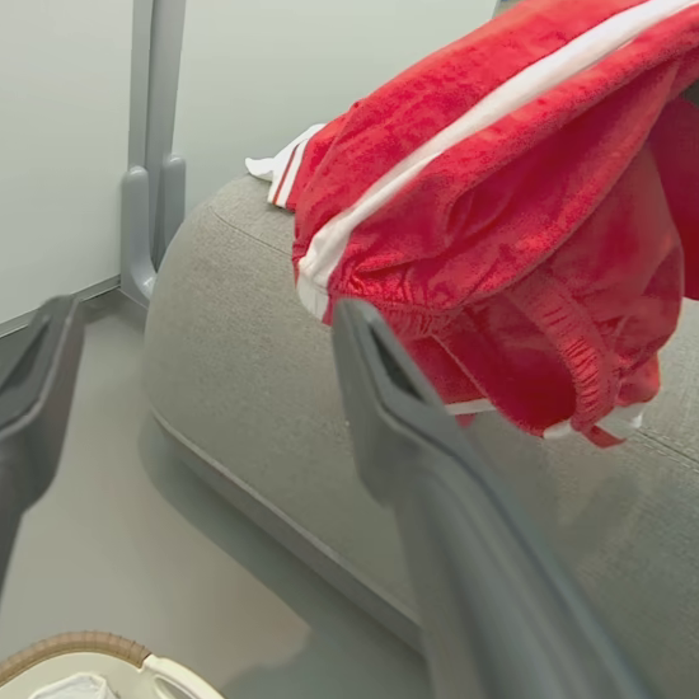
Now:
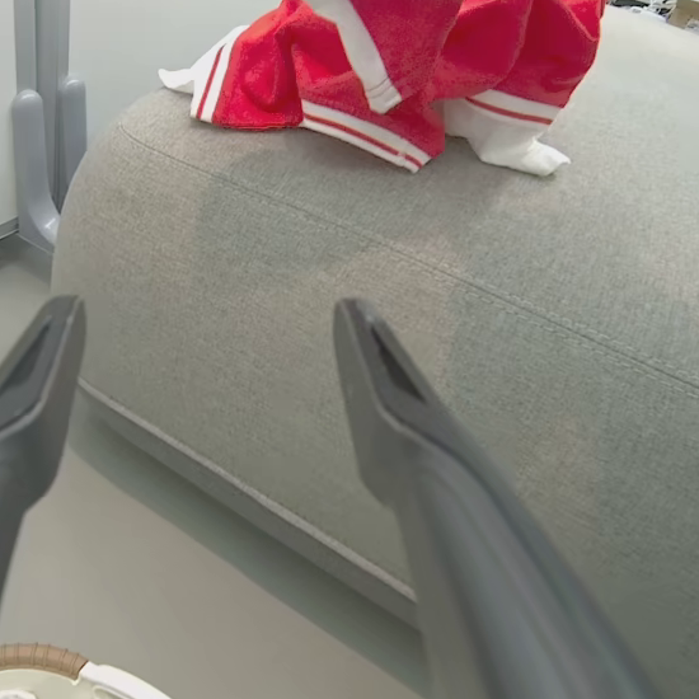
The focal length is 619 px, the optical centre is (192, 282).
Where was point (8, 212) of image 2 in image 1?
[112, 270]
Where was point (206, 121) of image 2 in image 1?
[280, 206]
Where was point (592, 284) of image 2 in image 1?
hidden
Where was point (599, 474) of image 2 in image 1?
[611, 538]
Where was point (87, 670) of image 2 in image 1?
[150, 660]
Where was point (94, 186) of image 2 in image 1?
[184, 255]
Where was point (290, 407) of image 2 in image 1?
[340, 457]
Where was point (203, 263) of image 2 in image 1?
[270, 327]
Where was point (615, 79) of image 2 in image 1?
hidden
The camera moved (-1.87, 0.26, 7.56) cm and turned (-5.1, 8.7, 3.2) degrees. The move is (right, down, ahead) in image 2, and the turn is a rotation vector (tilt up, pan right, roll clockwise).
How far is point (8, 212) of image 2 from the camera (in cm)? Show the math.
Match in image 1: (112, 270)
Lens distortion: small
Corrected for the turn = (112, 270) rotated by (5.1, -8.7, -3.2) degrees = (11, 221)
Shift in y = 221 - 212 = 9 px, too small to triangulate
Depth by eye ≈ 74.8 cm
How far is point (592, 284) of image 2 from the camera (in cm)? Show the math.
Match in image 1: hidden, so can't triangulate
Depth by eye ≈ 32.4 cm
